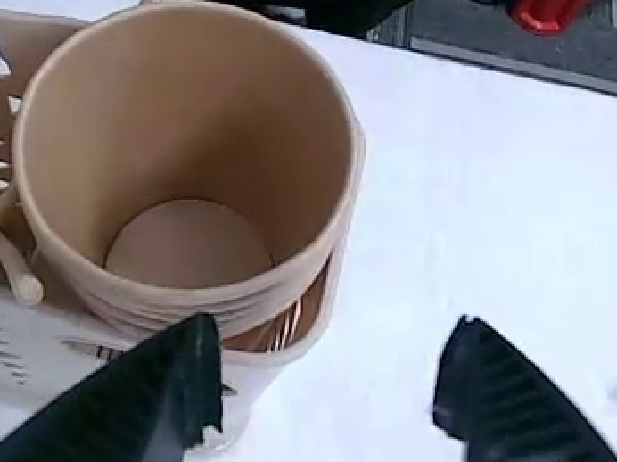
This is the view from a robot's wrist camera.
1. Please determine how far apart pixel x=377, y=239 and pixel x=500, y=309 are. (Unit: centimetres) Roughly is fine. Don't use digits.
six centimetres
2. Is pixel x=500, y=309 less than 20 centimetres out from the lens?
no
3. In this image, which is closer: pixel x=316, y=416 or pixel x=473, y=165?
pixel x=316, y=416
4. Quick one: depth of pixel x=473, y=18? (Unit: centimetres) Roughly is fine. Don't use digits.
one hundred thirty-four centimetres
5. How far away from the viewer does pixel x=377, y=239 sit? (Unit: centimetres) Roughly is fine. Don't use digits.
thirty-seven centimetres
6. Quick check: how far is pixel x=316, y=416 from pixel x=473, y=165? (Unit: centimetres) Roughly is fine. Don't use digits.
fifteen centimetres
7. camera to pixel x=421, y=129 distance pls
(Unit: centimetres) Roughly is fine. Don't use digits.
forty centimetres
